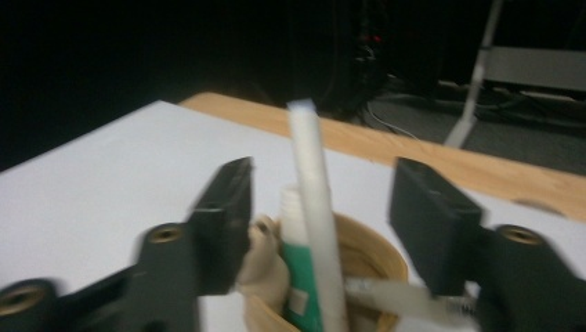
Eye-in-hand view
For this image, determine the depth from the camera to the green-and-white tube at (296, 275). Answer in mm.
Somewhere near 142 mm.
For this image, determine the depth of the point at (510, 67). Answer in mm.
Somewhere near 1307 mm.
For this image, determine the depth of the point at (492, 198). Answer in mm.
Somewhere near 267 mm.
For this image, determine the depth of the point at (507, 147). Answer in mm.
Somewhere near 1360 mm.
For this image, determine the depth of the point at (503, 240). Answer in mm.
Somewhere near 64 mm.
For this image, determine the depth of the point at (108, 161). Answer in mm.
Somewhere near 383 mm.
